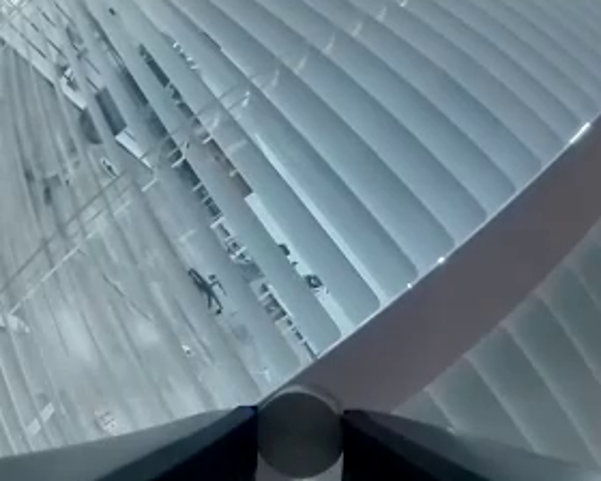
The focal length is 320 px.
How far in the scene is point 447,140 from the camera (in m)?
0.171

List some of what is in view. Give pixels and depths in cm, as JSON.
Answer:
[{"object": "tilt wand", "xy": [299, 434], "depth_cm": 9.7}]

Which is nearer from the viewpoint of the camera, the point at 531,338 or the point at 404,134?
the point at 531,338

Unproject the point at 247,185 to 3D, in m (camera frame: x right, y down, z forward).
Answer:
(-0.030, -0.032, 0.185)

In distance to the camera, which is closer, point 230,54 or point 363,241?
point 363,241

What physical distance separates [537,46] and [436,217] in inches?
6.21

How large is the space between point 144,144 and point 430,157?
0.184 meters

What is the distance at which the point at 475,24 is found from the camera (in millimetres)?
191

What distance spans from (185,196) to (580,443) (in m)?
0.257

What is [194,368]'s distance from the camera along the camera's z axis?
16.1 centimetres

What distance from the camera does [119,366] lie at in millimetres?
170

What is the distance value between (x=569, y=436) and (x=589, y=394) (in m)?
0.023

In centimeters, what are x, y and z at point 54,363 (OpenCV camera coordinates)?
(-16.4, 8.0, 17.8)

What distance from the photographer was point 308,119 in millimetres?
190

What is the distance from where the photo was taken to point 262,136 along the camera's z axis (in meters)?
0.192

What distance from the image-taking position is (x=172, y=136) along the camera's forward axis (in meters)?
0.207

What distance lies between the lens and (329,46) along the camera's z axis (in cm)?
20.4

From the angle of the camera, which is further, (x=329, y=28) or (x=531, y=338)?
(x=329, y=28)
